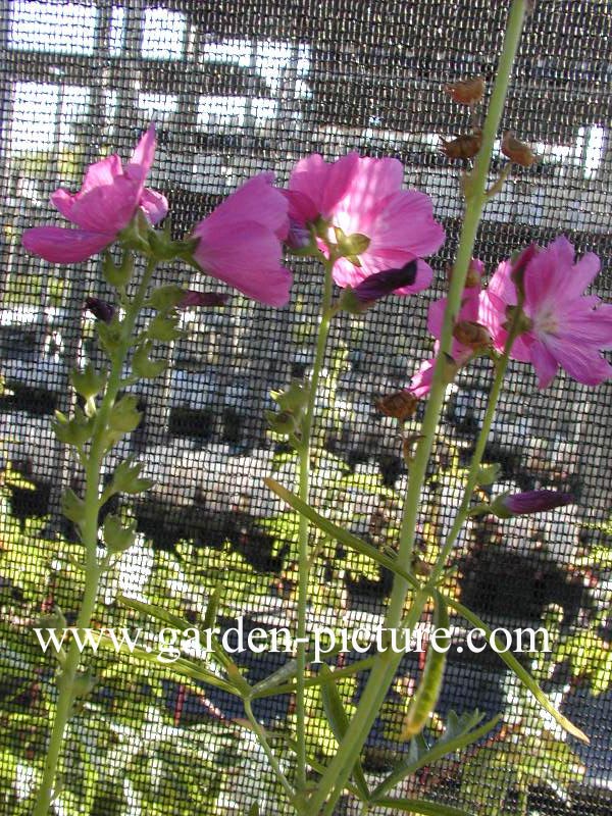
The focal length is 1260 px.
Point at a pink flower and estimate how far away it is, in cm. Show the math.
Pixel: (367, 214)
Edges: (298, 163), (430, 269)
Apparent span = sqrt((430 - 298)^2 + (269 - 163)^2) = 169 px
Real span ≈ 5.2 cm
Depth = focal length * real span / apparent span = 1260 * 5.2 / 169 = 38.8 cm
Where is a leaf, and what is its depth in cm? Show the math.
Pixel: (340, 531)
Edges: (264, 480), (419, 587)
Apparent span = sqrt((419 - 264)^2 + (587 - 480)^2) = 188 px
Real span ≈ 5.2 cm
Depth = focal length * real span / apparent span = 1260 * 5.2 / 188 = 34.9 cm
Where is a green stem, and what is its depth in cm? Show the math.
Pixel: (304, 524)
Edges: (300, 785), (333, 255)
Apparent span = sqrt((333 - 300)^2 + (785 - 255)^2) = 531 px
Real span ≈ 16.1 cm
Depth = focal length * real span / apparent span = 1260 * 16.1 / 531 = 38.2 cm
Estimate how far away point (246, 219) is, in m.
0.36
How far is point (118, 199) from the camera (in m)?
0.36
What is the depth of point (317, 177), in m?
0.39
